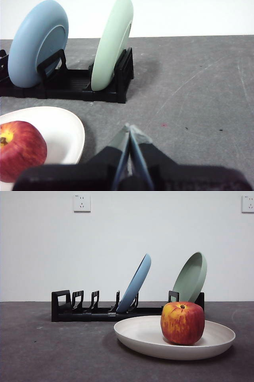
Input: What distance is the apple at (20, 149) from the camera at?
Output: 20.3 centimeters.
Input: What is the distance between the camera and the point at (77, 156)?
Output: 24.3 centimeters.
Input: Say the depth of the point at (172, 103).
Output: 35.7 centimeters.
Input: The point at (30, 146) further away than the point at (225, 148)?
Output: No.
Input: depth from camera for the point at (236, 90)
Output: 37.7 centimeters.
